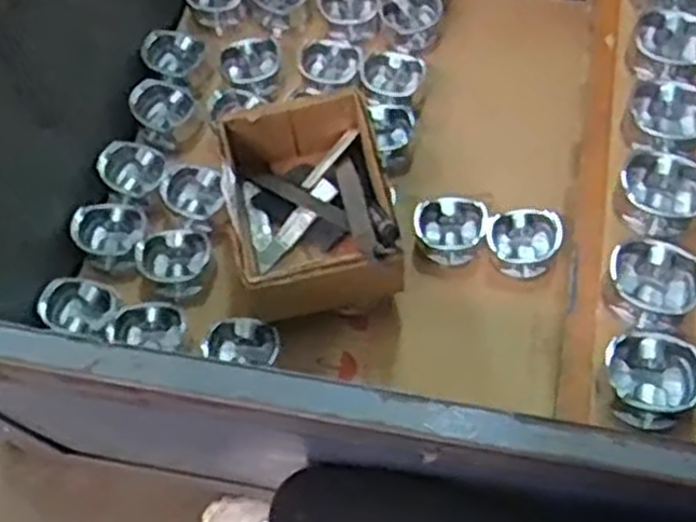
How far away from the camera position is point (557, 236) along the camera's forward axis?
86.3 centimetres

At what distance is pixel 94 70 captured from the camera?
895mm

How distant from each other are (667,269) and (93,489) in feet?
2.605

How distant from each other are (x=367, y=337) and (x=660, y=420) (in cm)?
33.5

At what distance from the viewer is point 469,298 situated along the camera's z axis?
2.922 ft

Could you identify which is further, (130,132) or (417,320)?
(130,132)

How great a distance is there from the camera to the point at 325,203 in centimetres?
83.4

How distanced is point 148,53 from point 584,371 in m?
0.626

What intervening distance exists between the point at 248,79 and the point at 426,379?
39.6 cm

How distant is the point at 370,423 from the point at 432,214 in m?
0.502

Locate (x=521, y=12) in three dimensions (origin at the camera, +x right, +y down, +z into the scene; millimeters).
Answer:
(216, -310, 1029)

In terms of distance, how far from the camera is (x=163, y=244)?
35.32 inches

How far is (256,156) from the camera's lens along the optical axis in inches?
35.35

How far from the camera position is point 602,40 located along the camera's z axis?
0.823m

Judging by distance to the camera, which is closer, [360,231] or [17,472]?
[360,231]

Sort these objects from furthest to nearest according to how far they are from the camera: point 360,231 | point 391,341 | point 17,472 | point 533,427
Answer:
point 17,472, point 391,341, point 360,231, point 533,427

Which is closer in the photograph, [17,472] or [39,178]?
[39,178]

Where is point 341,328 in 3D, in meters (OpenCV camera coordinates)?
(-0.006, 0.070, 0.873)

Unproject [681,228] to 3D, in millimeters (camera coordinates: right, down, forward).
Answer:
(279, -27, 682)

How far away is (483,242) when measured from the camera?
2.881 ft

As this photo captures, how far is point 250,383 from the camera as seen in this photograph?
43.9 centimetres

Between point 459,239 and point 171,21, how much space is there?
456 millimetres

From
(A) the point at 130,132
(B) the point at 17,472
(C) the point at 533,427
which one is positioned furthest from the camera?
(B) the point at 17,472
